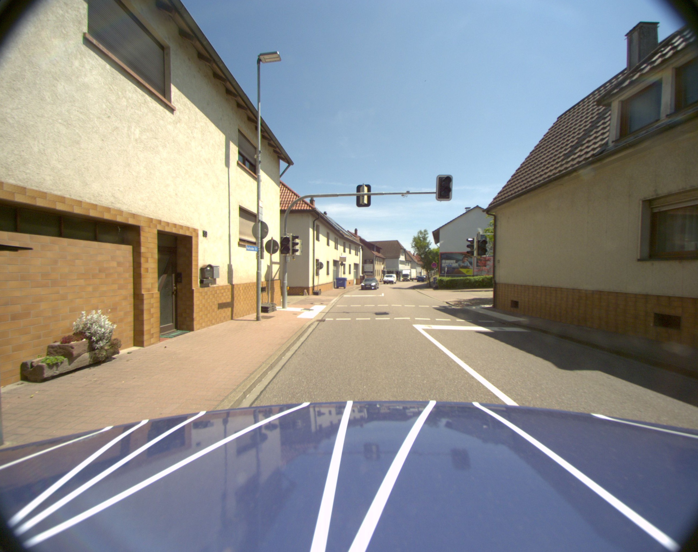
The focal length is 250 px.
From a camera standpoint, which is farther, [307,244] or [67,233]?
[307,244]

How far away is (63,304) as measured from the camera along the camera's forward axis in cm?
367

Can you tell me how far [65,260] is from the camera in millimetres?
3689

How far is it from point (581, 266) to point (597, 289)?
0.82 m

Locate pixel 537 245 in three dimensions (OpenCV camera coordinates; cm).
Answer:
(670, -117, 877)

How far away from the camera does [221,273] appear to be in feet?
24.0

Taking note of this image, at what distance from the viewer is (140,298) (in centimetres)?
471

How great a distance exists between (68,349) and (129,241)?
2.02 metres

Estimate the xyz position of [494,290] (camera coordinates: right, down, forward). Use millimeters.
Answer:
(6630, 539, 11248)

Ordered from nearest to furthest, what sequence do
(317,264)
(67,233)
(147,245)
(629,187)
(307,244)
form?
(67,233), (147,245), (629,187), (307,244), (317,264)

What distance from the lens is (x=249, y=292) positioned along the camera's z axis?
8.77 m

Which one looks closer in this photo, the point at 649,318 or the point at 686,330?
the point at 686,330

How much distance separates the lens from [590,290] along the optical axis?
6869 mm

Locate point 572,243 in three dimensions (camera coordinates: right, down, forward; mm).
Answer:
(6728, -1070, 7421)

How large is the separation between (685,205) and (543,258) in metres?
3.53

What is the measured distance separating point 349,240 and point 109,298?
2897cm

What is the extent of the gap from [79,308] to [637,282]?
11150 millimetres

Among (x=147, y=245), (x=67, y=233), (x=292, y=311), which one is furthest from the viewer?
(x=292, y=311)

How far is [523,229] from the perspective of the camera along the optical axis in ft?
31.3

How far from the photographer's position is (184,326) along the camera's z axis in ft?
19.8

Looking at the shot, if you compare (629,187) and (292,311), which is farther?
(292,311)

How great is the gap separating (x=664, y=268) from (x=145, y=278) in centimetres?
1077

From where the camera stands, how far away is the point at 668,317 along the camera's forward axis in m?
5.20
